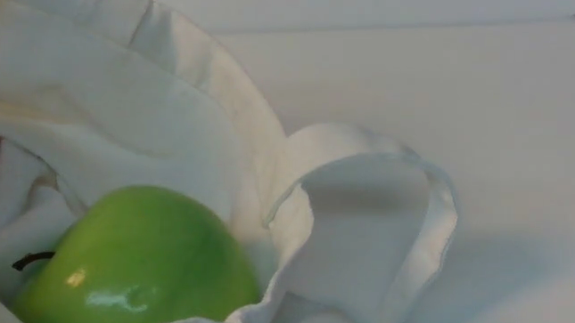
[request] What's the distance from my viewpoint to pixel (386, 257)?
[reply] 365 mm.
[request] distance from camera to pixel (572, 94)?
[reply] 478 mm.
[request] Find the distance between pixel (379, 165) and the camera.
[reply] 426 mm.
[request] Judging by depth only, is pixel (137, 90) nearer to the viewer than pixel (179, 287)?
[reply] No.
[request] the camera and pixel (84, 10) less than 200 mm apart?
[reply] No.
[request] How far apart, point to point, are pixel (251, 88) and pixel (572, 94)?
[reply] 232 mm.
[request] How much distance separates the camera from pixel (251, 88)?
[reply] 340 mm.
